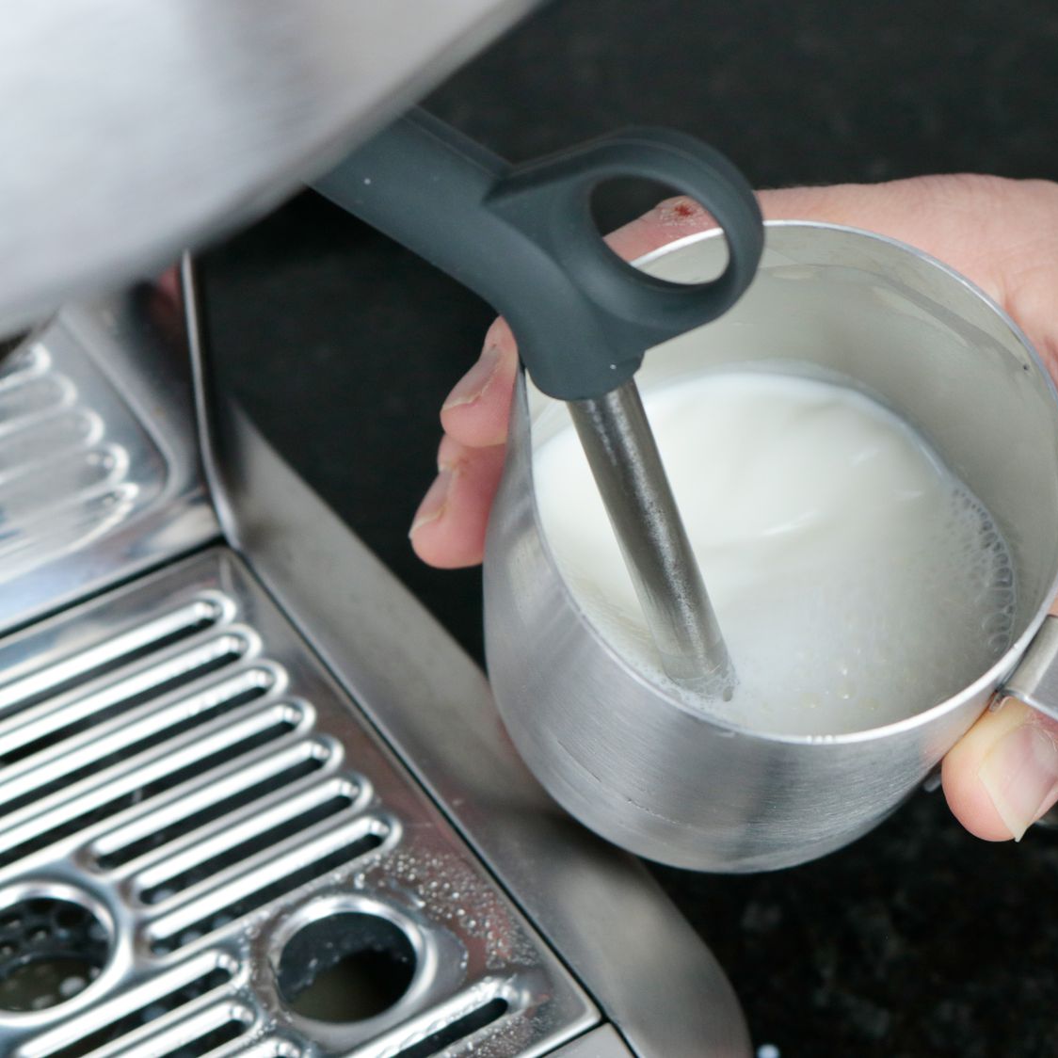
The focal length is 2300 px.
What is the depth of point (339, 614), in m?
0.425
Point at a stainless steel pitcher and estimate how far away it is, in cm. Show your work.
Location: (874, 770)
Edge pixels: (569, 809), (1055, 392)
Size in pixels = √((1055 − 569)² + (809 − 392)²) = 640 px
Real size ≈ 10.1 cm
Distance from the camera = focal length × real size / size in pixels = 2300 × 10.1 / 640 = 36.3 cm
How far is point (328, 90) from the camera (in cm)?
24.6
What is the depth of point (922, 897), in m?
0.440
